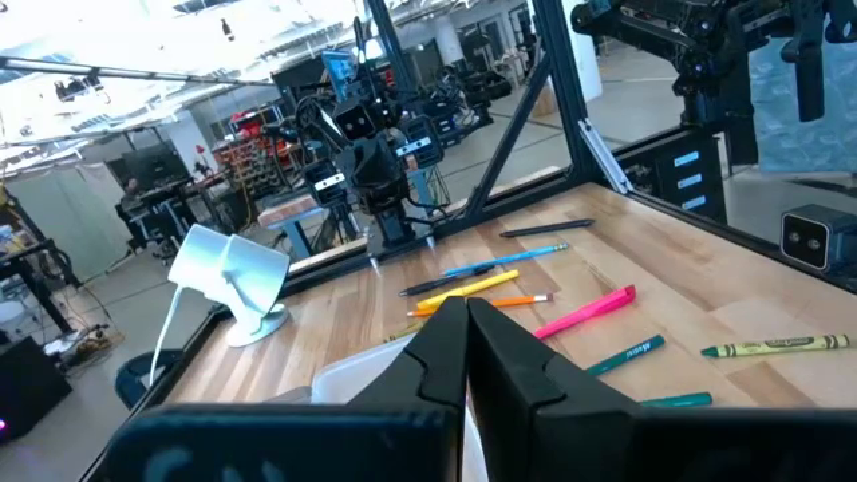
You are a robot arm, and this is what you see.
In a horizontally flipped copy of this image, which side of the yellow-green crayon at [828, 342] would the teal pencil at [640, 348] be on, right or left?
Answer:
right
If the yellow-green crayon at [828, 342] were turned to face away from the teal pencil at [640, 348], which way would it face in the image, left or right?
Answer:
right
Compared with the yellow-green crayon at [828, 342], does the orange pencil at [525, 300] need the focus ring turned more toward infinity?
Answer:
yes
